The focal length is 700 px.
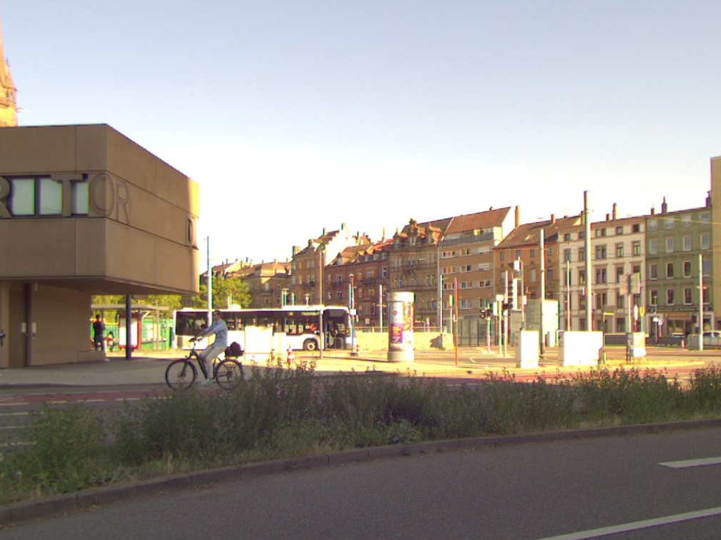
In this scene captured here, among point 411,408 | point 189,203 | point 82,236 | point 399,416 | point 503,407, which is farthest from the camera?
point 189,203

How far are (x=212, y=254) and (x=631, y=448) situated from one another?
38.4 metres

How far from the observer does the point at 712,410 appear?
415 inches

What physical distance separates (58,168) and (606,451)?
65.4 feet

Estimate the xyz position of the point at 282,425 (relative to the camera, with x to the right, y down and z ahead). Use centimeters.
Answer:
(-84, 162, 753)

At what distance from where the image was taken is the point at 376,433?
310 inches

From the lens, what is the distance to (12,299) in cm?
2362

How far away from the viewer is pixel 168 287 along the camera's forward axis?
97.2ft

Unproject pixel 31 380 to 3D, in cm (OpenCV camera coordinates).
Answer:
(-849, 275, 1809)

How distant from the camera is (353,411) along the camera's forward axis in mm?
8814

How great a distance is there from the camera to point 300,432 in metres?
7.31

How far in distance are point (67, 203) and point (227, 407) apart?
1729 cm

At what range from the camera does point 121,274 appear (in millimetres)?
23661

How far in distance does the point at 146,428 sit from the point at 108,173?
17283mm

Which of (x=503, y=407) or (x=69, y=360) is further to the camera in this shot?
(x=69, y=360)

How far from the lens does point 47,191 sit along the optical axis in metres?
22.9

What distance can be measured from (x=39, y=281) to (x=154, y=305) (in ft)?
63.4

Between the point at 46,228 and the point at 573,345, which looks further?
the point at 573,345

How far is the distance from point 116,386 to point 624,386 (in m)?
11.3

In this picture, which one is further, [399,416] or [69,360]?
[69,360]

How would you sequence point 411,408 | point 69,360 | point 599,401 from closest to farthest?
point 411,408, point 599,401, point 69,360

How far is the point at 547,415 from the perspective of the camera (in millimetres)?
9786

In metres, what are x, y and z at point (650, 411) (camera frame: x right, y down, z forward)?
(4.24, 2.00, 10.15)
